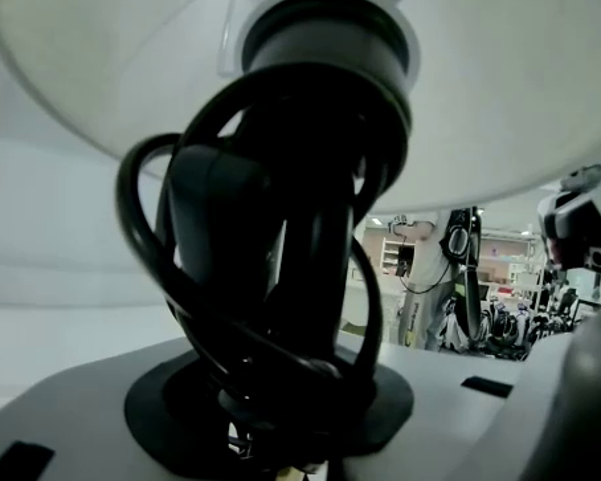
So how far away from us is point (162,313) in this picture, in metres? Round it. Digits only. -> 0.32
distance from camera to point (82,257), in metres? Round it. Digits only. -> 0.23
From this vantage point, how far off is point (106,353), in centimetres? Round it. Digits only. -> 16
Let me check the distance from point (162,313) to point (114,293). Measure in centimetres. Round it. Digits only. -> 10
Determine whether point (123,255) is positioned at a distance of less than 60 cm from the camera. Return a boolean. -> true
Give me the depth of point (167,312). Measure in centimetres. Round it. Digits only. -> 33
